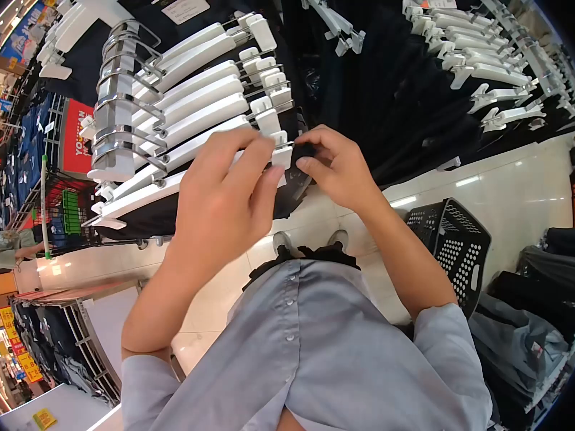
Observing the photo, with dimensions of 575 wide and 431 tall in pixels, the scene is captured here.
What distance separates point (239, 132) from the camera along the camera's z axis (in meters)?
0.170

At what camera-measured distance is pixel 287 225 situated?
55.15 inches

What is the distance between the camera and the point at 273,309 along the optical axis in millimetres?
312

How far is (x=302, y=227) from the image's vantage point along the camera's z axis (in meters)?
1.373

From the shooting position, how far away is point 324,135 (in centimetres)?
24.7

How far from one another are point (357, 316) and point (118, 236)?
0.389 meters

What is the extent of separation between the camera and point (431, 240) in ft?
2.534

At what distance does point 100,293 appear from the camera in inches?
67.94

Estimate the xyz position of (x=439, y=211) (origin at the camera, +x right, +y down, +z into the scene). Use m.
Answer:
(0.665, -0.020, 0.796)

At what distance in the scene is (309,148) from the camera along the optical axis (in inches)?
10.44

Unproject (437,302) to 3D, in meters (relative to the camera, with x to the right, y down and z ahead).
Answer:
(0.216, 0.122, 0.242)

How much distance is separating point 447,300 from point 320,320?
0.194 m

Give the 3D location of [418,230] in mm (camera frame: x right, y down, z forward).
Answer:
(657, 74, 960)

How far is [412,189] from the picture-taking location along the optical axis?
1247mm
